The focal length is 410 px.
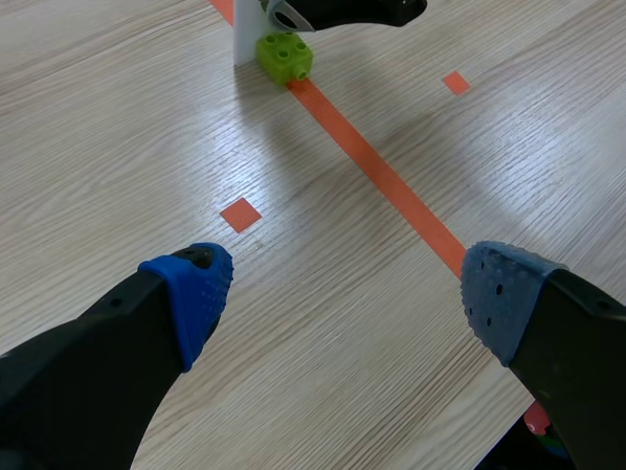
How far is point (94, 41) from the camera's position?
1.021 feet

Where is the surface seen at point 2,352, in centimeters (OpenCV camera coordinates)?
(-17.2, 6.5, 22.5)

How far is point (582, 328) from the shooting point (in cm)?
8.2

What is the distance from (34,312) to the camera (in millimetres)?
235

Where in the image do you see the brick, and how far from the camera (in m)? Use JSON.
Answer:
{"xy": [285, 58], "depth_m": 0.308}

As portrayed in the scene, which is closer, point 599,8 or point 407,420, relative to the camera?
point 407,420

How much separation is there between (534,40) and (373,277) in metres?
0.277

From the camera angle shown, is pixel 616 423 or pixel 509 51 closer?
pixel 616 423

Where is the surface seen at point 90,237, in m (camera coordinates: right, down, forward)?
(-0.138, 0.001, 0.255)

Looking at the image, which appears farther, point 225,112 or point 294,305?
point 225,112

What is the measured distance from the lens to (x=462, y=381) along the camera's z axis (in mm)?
250

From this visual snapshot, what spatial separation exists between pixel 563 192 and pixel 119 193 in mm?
320

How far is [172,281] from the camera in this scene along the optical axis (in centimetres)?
9.4

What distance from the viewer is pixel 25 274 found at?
0.795 feet

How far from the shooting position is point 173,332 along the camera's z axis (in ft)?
0.322

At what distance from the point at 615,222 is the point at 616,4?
241mm

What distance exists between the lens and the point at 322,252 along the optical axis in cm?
27.0

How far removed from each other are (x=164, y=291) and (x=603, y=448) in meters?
0.096
